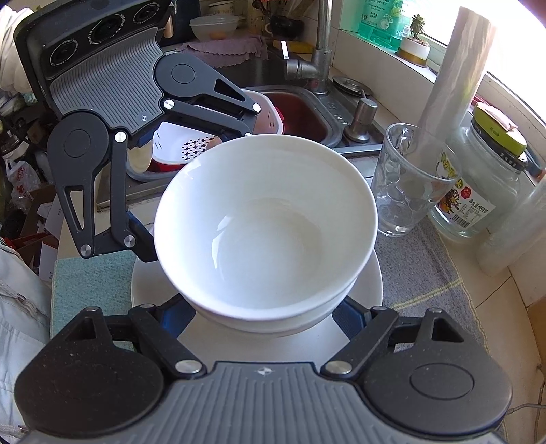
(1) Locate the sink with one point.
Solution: (300,113)
